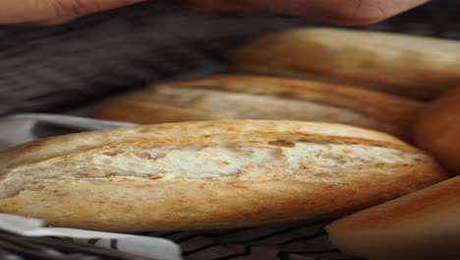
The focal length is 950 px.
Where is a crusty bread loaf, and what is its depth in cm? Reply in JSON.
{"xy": [265, 104], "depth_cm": 47.8}
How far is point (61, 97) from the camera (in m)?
0.52
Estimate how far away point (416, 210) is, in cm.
38.7
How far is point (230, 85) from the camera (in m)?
0.50
